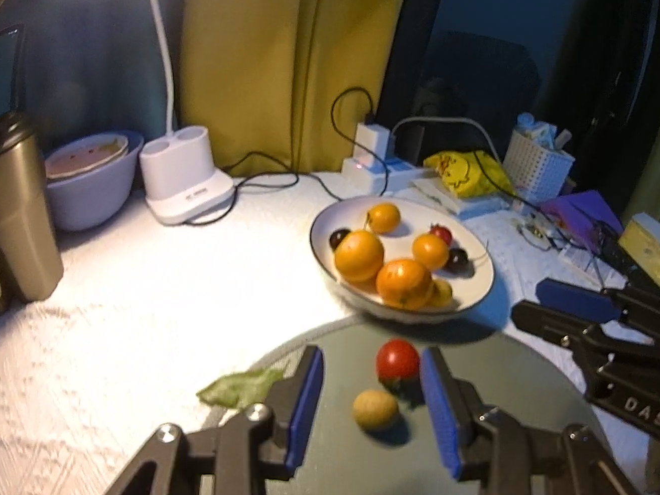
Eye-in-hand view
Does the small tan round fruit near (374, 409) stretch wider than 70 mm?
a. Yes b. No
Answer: b.
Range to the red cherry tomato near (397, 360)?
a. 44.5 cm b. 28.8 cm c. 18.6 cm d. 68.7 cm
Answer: c.
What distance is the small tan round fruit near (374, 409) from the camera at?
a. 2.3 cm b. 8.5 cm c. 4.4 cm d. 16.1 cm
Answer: d.
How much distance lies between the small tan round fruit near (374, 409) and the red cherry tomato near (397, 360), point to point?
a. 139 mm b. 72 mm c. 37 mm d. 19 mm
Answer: c.
